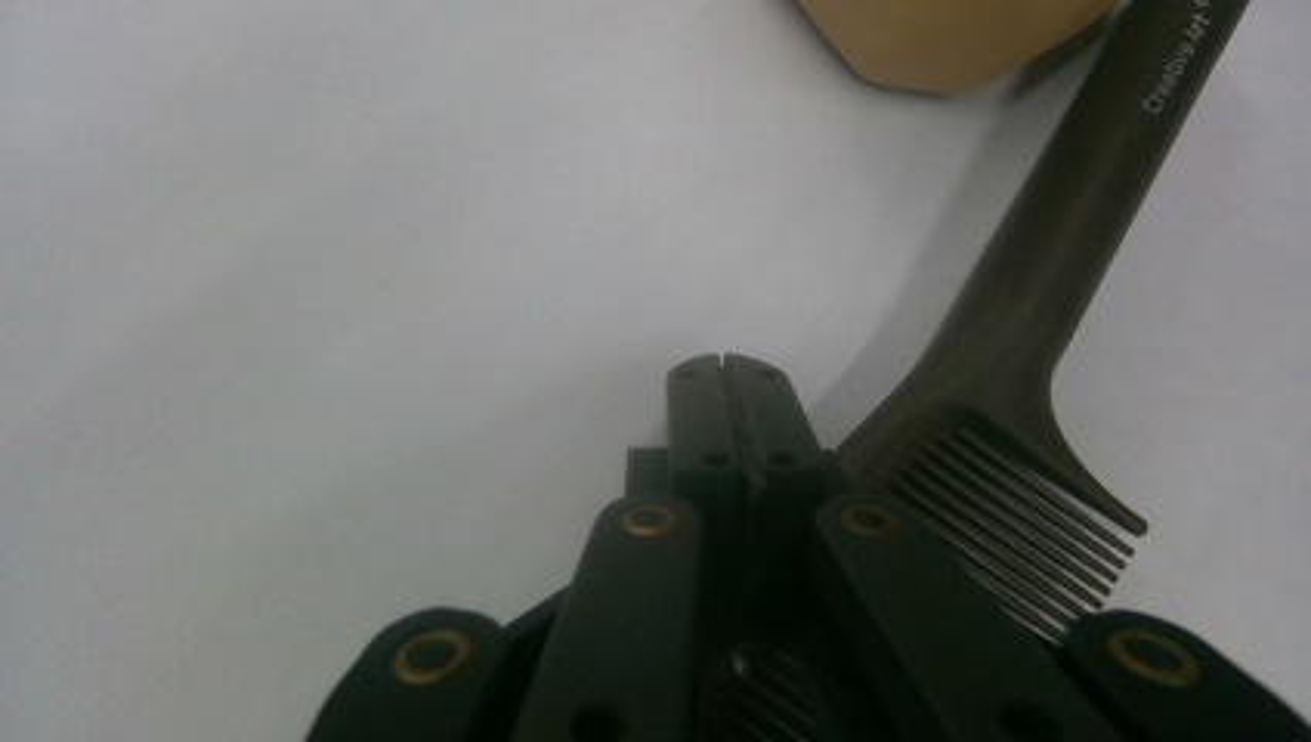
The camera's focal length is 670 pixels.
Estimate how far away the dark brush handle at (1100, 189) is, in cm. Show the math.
Physical size ≈ 1.9 cm
Opposite edges: (1040, 158), (1136, 208)
Size in the image = √((1136 − 1040)² + (208 − 158)²) = 108 px
Distance from the camera = focal length × physical size ÷ size in the image = 670 × 1.9 ÷ 108 = 11.8 cm
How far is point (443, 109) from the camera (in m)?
0.124
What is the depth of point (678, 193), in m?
0.124
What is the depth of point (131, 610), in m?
0.098
